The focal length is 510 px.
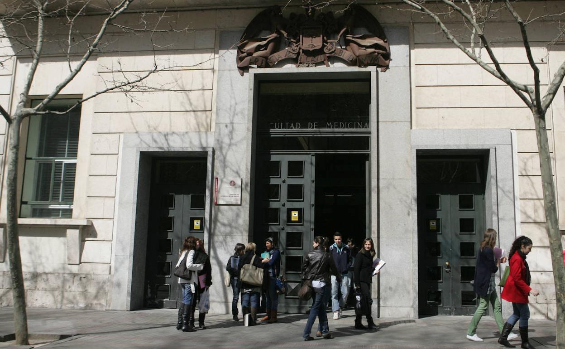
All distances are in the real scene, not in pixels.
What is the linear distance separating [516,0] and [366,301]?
24.3 feet

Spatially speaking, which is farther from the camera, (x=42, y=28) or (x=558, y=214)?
(x=558, y=214)

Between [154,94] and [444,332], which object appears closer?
[444,332]

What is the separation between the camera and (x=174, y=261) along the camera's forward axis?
12.6 metres

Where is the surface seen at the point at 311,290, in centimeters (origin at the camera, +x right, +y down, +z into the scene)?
(49, 200, 878)

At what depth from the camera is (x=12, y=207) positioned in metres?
8.40

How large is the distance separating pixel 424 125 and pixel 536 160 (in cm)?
251

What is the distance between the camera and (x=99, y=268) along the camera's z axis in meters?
12.2

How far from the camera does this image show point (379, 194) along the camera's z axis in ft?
37.8

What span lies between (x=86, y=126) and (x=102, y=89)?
1030 mm

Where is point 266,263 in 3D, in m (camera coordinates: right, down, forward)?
(-0.33, 1.82, 10.47)

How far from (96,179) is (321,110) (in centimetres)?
577

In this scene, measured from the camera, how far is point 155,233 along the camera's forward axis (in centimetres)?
1288

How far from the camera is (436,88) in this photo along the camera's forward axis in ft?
38.6

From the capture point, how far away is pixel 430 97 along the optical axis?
1174 centimetres

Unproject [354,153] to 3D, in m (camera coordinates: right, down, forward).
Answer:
(1.71, -0.50, 12.18)

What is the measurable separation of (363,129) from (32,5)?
334 inches

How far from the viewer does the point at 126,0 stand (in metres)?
9.69

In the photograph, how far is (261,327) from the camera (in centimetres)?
998

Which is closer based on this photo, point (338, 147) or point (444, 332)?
point (444, 332)

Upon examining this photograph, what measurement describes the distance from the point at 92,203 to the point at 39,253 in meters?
1.81
